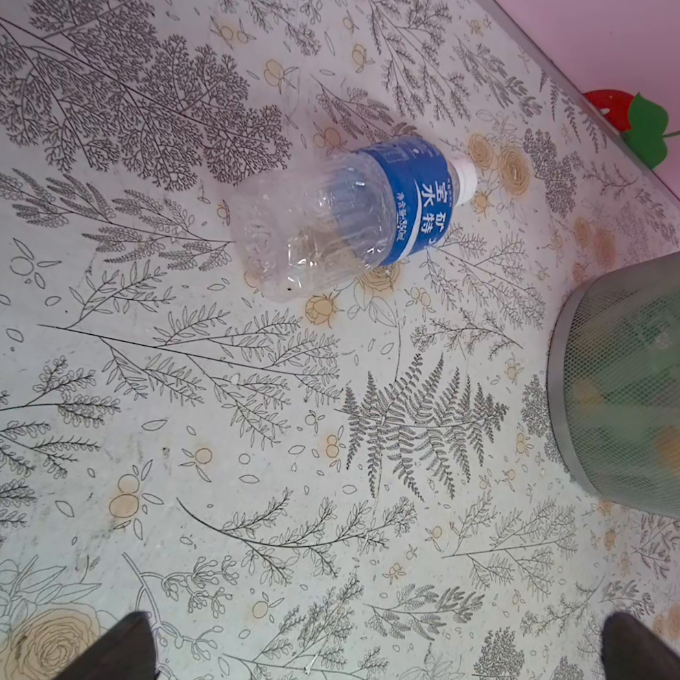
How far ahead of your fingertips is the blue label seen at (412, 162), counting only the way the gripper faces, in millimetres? Something like 219 millimetres.
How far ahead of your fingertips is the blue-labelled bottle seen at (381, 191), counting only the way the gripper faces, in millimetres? Something like 200 millimetres.
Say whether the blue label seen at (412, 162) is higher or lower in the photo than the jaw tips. In the photo, the blue label seen at (412, 162) appears higher than the jaw tips.
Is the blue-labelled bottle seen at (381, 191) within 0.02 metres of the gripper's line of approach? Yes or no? No
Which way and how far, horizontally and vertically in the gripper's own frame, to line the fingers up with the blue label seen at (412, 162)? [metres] Move the gripper 0.020 metres to the right and 0.071 metres up.
